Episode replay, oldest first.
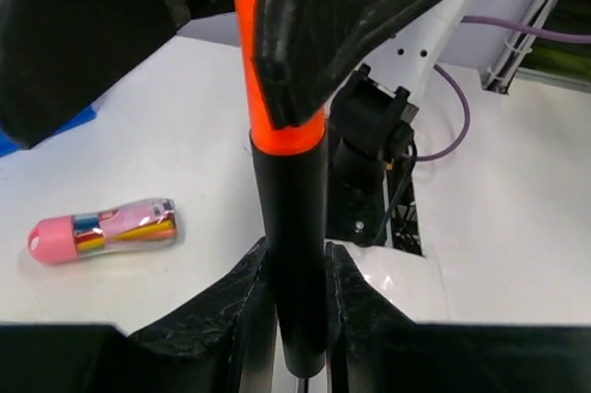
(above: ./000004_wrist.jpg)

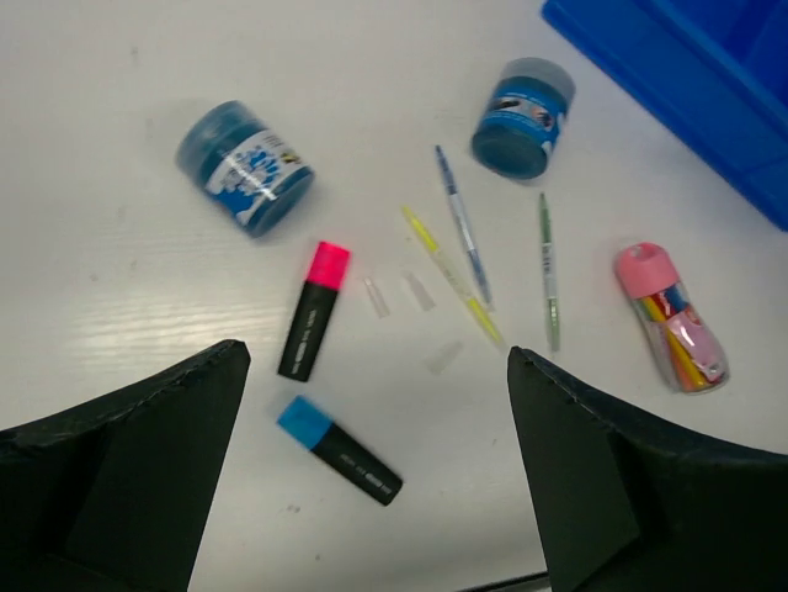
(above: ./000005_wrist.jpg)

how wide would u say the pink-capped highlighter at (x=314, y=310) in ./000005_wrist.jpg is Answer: Maybe 2.6 centimeters.
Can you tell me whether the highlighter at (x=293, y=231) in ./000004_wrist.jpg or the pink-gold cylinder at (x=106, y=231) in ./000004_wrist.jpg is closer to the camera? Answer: I'd say the highlighter.
